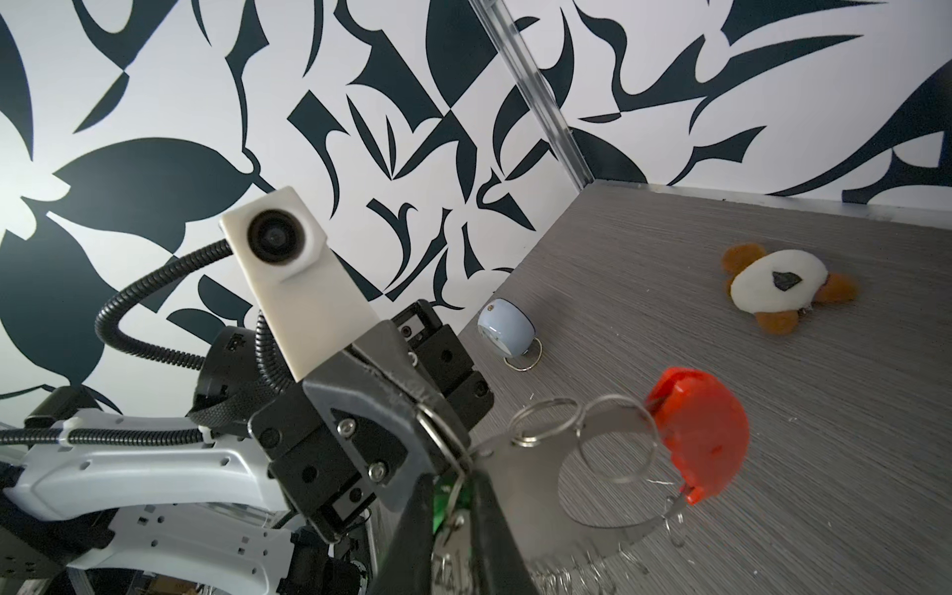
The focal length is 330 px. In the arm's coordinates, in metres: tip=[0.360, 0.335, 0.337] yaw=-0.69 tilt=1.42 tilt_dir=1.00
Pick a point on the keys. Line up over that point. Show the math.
Keys: at (445, 506)
Going straight down, the gripper lands at: (451, 491)
Offset right in the picture: about 0.002 m
Offset up in the picture: about -0.006 m
Picture right, in the arm's axes = (cos(yaw), sin(yaw)) = (cos(-0.69), sin(-0.69)) = (0.771, -0.637)
Picture up, in the arm's axes = (-sin(yaw), cos(yaw)) = (0.637, 0.771)
Move = offset right * picture right + offset up * picture up = 0.002 * (0.771, -0.637) + (-0.006) * (0.637, 0.771) = (-0.002, -0.006) m
Target = tip + move = (0.360, 0.335) + (-0.002, -0.006) = (0.358, 0.329) m
Length of the move = sqrt((-0.002)^2 + (-0.006)^2) = 0.006 m
Lined up to begin with (within 0.02 m)? 0.006 < 0.02, so yes
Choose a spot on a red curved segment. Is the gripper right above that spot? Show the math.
Red curved segment: at (695, 442)
Going straight down, the gripper lands at: (451, 491)
Offset right in the picture: about 0.060 m
Offset up in the picture: about 0.012 m
Picture right, in the arm's axes = (cos(yaw), sin(yaw)) = (cos(-0.69), sin(-0.69)) = (0.771, -0.637)
Picture up, in the arm's axes = (-sin(yaw), cos(yaw)) = (0.637, 0.771)
Move = offset right * picture right + offset up * picture up = 0.060 * (0.771, -0.637) + 0.012 * (0.637, 0.771) = (0.054, -0.029) m
Target = tip + move = (0.360, 0.335) + (0.054, -0.029) = (0.414, 0.306) m
Length of the move = sqrt(0.054^2 + (-0.029)^2) = 0.061 m
Lined up (within 0.02 m)? 0.061 >= 0.02, so no
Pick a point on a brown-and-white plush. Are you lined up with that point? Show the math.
Brown-and-white plush: at (777, 288)
Going straight down, the gripper lands at: (451, 491)
Offset right in the picture: about 0.195 m
Offset up in the picture: about 0.221 m
Picture right, in the arm's axes = (cos(yaw), sin(yaw)) = (cos(-0.69), sin(-0.69)) = (0.771, -0.637)
Picture up, in the arm's axes = (-sin(yaw), cos(yaw)) = (0.637, 0.771)
Move = offset right * picture right + offset up * picture up = 0.195 * (0.771, -0.637) + 0.221 * (0.637, 0.771) = (0.291, 0.046) m
Target = tip + move = (0.360, 0.335) + (0.291, 0.046) = (0.651, 0.381) m
Length of the move = sqrt(0.291^2 + 0.046^2) = 0.295 m
Lined up (within 0.02 m)? 0.295 >= 0.02, so no
